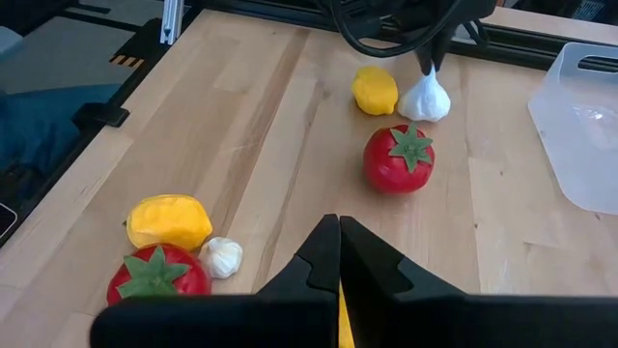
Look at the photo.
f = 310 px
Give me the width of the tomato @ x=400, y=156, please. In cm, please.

6.3

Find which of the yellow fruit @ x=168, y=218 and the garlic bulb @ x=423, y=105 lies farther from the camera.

garlic bulb

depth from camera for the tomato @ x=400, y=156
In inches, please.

11.1

